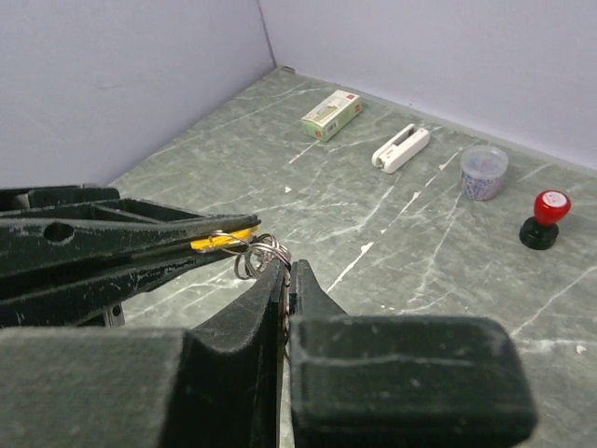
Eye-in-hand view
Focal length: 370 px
Question: At what distance from the camera does point (x=366, y=207) appear, in centimeters? A rough figure will do.
Answer: 56

Question: I need to know if point (x=77, y=67) is closer than 80 cm to the camera.
Answer: yes

Question: Less than 6 cm from the camera: is that where point (x=60, y=381) is?
Answer: yes

Question: Give me the depth of point (x=581, y=364). In centimeters, please. A rough figure will do.
Answer: 37

